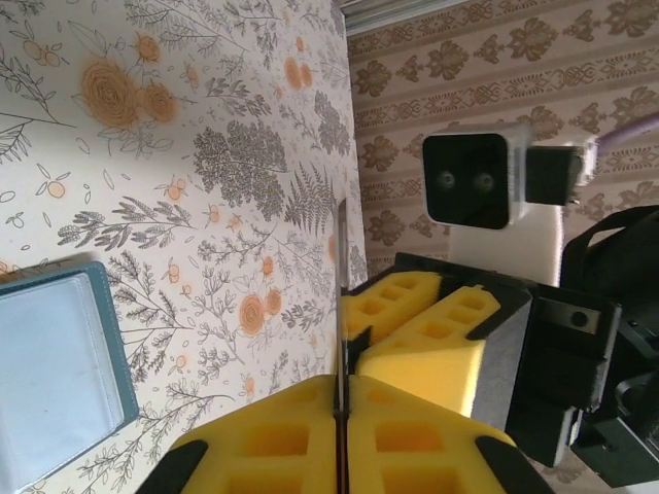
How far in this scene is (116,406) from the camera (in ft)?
0.799

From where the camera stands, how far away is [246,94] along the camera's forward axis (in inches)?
16.00

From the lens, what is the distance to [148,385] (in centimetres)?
27.5

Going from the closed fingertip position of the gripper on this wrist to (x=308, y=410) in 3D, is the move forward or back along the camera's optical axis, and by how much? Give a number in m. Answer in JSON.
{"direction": "back", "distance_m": 0.020}

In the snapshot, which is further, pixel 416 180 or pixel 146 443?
pixel 416 180

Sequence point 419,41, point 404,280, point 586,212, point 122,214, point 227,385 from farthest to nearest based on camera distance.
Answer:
point 419,41
point 586,212
point 227,385
point 122,214
point 404,280

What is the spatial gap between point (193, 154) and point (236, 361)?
18.6cm

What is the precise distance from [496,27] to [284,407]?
0.761 metres

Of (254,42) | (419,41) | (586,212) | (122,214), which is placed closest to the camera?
(122,214)

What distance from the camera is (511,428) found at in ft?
0.523

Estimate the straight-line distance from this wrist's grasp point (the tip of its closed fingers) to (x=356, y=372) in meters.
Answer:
0.027

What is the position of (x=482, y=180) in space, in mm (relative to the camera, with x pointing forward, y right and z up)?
(163, 61, 27)

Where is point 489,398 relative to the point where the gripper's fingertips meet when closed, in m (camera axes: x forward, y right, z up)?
(0.038, 0.050, -0.015)

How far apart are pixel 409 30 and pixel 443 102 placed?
5.92 inches

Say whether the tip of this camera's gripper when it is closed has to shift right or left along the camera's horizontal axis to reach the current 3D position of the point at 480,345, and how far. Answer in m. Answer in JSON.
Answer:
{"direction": "right", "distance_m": 0.042}

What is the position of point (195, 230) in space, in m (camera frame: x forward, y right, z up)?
(0.328, -0.113, 0.014)

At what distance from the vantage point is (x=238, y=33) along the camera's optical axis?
40.0 cm

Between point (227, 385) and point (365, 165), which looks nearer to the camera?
point (227, 385)

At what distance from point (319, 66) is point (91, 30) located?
14.71 inches

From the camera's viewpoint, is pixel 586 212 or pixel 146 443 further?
pixel 586 212

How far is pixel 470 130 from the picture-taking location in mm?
164

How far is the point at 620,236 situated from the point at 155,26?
34.3cm

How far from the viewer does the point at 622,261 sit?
20.0 centimetres

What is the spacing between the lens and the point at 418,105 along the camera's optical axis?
2.366 feet

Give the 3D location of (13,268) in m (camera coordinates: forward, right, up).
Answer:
(0.205, -0.165, -0.011)

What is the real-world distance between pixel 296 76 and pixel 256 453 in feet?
1.674

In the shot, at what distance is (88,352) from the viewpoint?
229 millimetres
